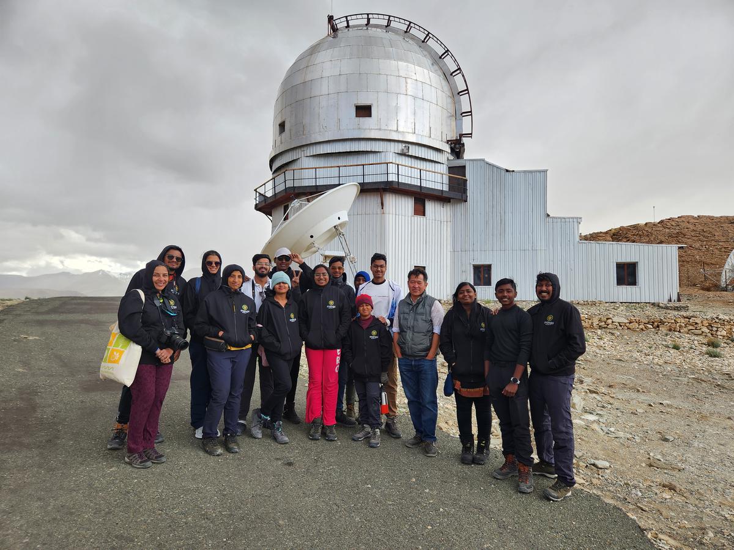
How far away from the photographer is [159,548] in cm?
294

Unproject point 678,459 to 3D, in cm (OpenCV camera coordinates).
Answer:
(421, 249, 586)

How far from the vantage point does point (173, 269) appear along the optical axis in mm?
5016

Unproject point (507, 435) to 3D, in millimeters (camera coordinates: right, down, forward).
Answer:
(1410, 1613, 4348)

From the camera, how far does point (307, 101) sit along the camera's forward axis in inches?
843

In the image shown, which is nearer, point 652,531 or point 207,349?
point 652,531

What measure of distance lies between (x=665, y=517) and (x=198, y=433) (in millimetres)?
4718

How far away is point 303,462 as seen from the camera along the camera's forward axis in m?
4.45

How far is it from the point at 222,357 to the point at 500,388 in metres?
2.91

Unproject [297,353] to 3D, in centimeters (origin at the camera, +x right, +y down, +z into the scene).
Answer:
(-85, 96, 529)

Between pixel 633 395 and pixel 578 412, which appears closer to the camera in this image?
pixel 578 412

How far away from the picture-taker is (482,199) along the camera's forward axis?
2173cm

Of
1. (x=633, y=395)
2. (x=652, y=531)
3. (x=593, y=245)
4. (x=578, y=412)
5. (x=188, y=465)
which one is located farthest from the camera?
(x=593, y=245)

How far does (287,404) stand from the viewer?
575 cm

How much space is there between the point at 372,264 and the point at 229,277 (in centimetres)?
181

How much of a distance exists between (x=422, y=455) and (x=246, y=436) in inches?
80.7

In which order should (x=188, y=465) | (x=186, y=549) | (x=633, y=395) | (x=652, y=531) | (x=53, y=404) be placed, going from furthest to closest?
(x=633, y=395), (x=53, y=404), (x=188, y=465), (x=652, y=531), (x=186, y=549)

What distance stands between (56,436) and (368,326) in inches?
143

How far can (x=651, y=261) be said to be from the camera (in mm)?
20156

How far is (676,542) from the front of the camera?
3.41m

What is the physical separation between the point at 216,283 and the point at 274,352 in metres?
1.11

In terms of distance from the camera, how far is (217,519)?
331 cm

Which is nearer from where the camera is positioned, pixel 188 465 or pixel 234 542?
pixel 234 542
